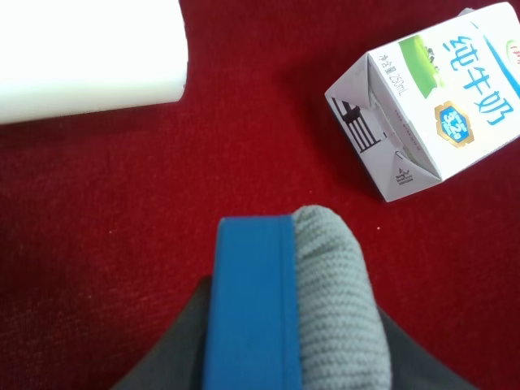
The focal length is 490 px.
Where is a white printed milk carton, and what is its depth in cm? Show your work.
Location: (431, 98)
Edge pixels: (412, 35), (468, 167)
Span in pixels = √((468 − 412)² + (167 − 35)²) = 143 px
Actual span ≈ 6.3 cm
Depth = focal length × actual span ÷ span in pixels = 490 × 6.3 ÷ 143 = 21.6 cm
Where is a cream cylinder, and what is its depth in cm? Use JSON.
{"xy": [89, 54], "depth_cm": 16.7}
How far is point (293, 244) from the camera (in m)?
0.091
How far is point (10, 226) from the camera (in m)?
0.179
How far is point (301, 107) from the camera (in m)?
0.241
